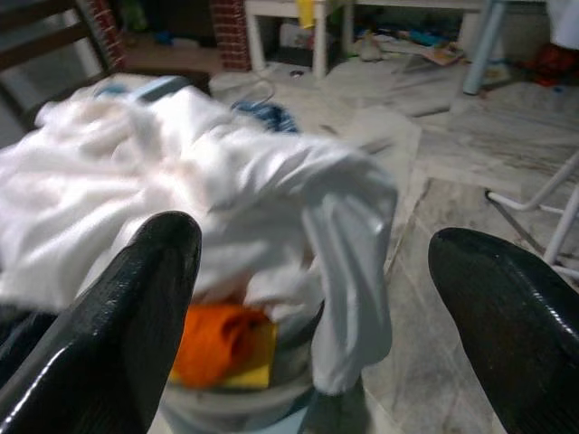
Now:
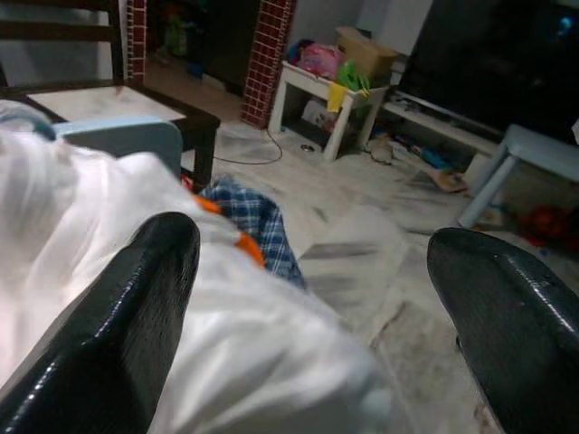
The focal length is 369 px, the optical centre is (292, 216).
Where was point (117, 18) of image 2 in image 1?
[80, 12]
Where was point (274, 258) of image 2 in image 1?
hidden
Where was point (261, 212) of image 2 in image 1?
[274, 114]
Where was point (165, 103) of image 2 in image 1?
[157, 75]
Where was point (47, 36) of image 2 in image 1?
[35, 52]
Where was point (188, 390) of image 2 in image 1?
[271, 173]
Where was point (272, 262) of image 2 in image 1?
hidden
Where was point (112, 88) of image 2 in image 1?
[106, 79]
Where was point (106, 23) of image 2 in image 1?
[73, 21]
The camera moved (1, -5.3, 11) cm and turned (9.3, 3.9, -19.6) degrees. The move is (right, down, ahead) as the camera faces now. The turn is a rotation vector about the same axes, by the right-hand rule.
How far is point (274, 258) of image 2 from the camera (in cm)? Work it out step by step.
Same point in image 1: hidden, so can't triangulate
Estimated depth ≈ 35.9 cm
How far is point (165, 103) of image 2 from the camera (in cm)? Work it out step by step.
Same point in image 1: (157, 75)
Lens distortion: small
With the camera's turn undone = (157, 75) rotated by (-9.3, -3.9, 19.6) degrees = (181, 98)
Parallax in x = 181 - 165 = 16 px
Pixels from centre = 181 - 292 = -111 px
Depth = (focal length × move right - pixels from centre × move ahead) / parallax = (369 × 1 - (-111) × 11) / 16 = (369 - (-1221)) / 16 = 1590 / 16 = 99.4 cm
